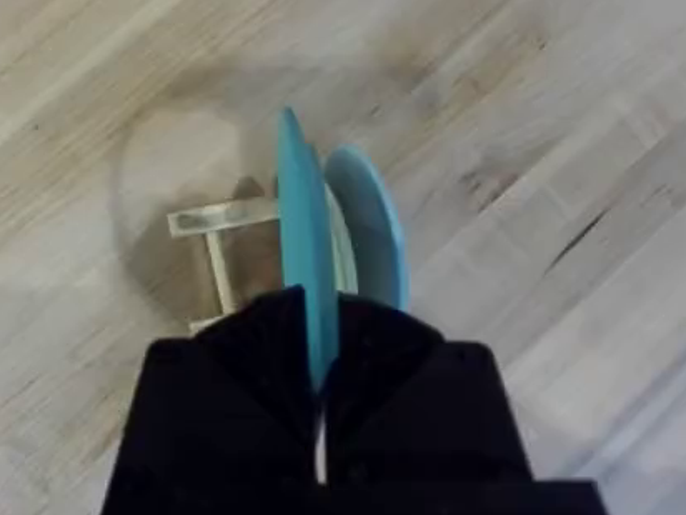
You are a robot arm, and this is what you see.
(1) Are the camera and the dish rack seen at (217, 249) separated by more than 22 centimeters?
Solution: yes
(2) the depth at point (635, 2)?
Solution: 42.3 centimeters
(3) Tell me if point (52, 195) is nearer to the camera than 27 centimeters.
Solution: no
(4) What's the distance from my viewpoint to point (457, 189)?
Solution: 40.6 centimeters
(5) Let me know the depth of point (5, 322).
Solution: 36.1 centimeters
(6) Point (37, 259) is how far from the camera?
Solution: 36.3 centimeters
